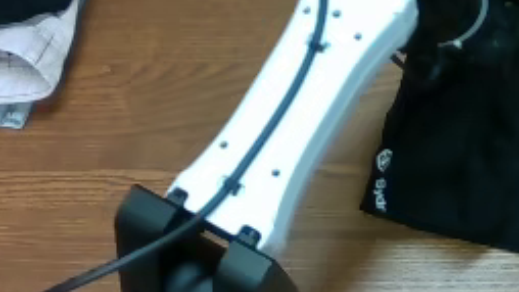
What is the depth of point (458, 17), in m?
0.665
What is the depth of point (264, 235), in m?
0.501
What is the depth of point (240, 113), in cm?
51.9
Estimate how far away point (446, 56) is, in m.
0.716
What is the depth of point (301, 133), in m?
0.514
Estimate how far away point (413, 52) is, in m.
0.729
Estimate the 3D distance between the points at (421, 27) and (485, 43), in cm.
5.5
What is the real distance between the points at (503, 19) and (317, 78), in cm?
22.7
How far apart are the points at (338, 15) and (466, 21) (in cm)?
17.0
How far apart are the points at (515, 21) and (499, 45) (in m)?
0.022
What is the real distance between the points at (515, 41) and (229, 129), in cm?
26.3
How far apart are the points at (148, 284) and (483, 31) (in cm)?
31.6
